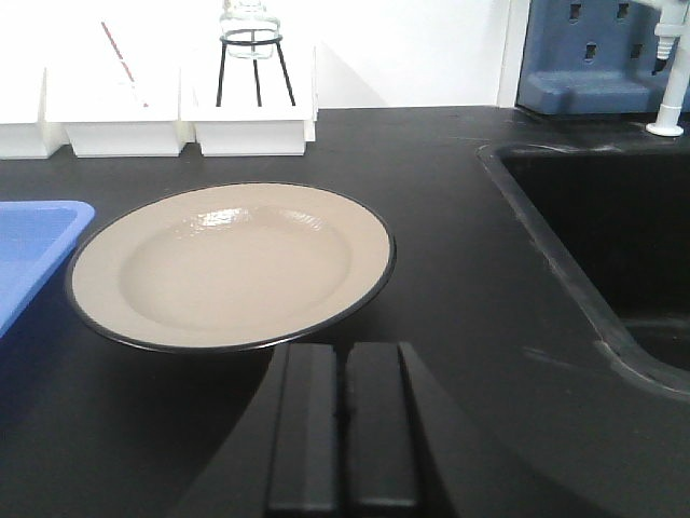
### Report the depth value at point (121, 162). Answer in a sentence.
I'd estimate 0.659 m.

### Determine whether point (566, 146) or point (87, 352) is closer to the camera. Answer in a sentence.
That would be point (87, 352).

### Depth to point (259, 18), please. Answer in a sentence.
The camera is 0.670 m from point (259, 18).

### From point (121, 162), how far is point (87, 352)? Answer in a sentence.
The distance is about 0.357 m.

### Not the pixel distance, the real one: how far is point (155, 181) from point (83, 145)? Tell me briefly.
About 0.133 m apart.

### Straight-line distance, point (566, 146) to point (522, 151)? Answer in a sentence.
The distance is about 0.062 m.

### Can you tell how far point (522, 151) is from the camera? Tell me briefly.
Depth: 0.675 m.

